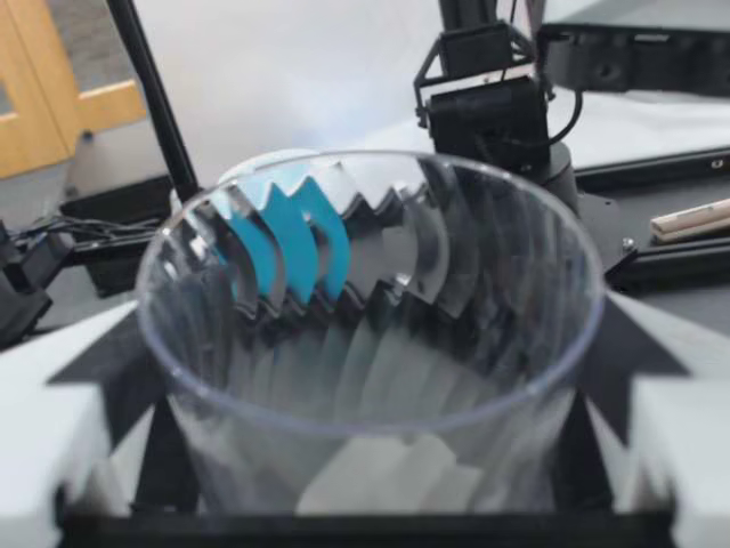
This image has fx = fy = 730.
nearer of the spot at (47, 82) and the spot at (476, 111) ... spot at (476, 111)
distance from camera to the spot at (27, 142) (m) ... 3.44
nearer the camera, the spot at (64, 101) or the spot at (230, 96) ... spot at (230, 96)
